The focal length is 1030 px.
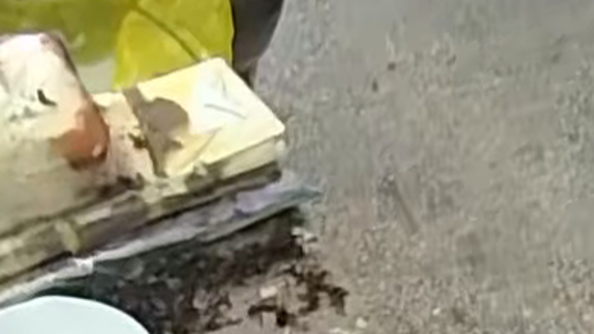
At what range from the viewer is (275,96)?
71.45 inches

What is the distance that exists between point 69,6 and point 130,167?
0.958 ft

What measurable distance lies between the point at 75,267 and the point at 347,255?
2.967ft

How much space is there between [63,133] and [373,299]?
91.7 cm

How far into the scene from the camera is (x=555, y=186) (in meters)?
1.57

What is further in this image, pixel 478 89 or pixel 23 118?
pixel 478 89

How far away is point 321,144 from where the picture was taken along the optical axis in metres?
1.68

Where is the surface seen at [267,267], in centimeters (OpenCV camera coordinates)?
(-1.7, 5.9, 59.5)

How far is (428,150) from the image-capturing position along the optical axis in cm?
159.8

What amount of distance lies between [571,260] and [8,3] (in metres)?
0.90

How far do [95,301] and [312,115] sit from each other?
1.10 m

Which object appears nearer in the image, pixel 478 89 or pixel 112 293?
pixel 112 293

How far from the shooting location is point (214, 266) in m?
0.60

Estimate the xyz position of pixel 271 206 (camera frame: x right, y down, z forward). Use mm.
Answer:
(-16, 24, 619)

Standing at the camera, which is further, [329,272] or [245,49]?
[245,49]

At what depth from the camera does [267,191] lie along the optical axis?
0.61 m

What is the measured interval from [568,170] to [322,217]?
401mm

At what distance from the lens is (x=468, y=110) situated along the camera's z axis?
1654 mm

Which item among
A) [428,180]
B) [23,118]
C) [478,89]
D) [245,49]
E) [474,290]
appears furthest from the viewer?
[478,89]

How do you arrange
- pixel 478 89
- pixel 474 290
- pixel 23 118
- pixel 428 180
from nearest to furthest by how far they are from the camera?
pixel 23 118 → pixel 474 290 → pixel 428 180 → pixel 478 89

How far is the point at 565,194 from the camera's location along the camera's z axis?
1.56 m

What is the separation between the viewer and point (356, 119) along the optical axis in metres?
1.68

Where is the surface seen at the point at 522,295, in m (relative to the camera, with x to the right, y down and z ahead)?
(0.307, 0.175, 1.389)
